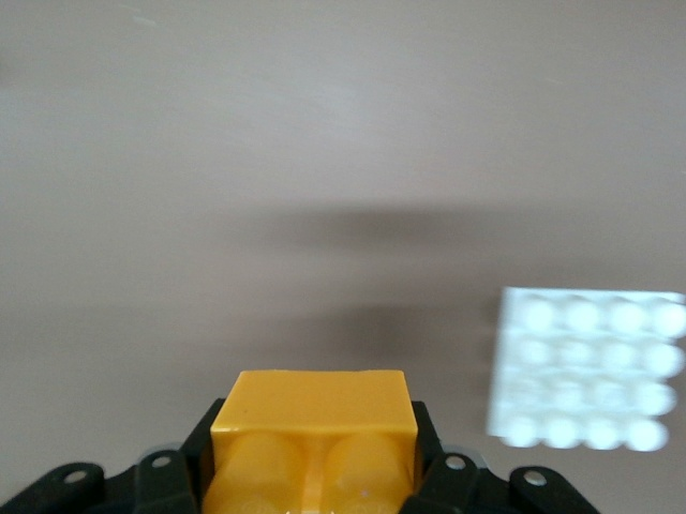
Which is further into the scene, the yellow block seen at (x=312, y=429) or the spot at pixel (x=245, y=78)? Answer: Farther: the spot at pixel (x=245, y=78)
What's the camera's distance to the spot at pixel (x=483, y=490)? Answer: Roughly 11 cm.
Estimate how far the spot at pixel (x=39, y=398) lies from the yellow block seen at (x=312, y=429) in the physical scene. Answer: Around 34 cm, point to point.
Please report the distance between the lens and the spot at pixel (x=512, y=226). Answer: About 30 cm.
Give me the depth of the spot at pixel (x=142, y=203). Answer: Estimated at 30 cm.
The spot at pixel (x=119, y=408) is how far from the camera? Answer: Maybe 34 cm.
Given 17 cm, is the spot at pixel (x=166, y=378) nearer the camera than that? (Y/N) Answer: N
